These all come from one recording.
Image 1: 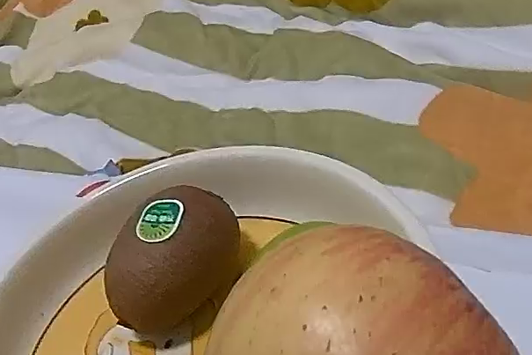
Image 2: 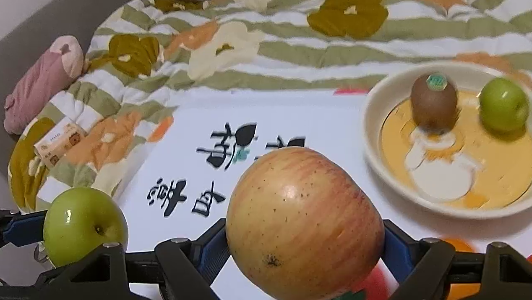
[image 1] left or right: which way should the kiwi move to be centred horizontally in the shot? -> right
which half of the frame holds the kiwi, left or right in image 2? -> right
